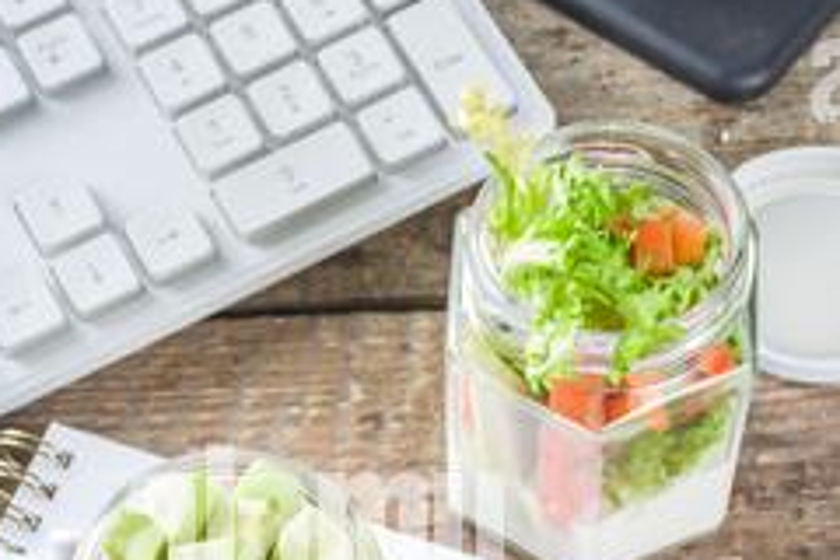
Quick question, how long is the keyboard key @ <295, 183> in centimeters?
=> 3.4
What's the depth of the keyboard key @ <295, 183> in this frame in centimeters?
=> 70.4
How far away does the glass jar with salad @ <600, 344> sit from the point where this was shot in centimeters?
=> 62.9
